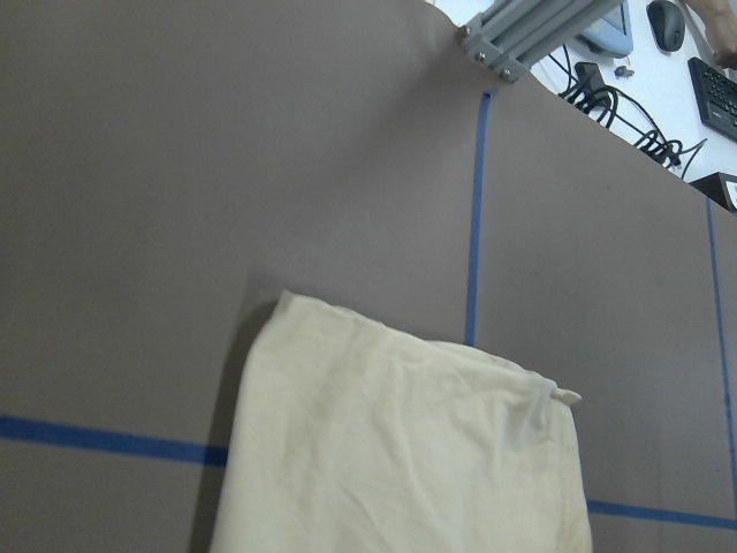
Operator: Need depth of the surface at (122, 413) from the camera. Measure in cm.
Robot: 26.5 centimetres
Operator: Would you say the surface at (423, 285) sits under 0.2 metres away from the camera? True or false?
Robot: false
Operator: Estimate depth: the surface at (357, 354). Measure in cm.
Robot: 34.6 centimetres
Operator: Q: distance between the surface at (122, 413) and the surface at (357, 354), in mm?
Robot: 141 millimetres
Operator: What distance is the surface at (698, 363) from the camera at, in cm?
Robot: 57.8 centimetres
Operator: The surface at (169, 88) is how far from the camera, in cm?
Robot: 32.3 centimetres
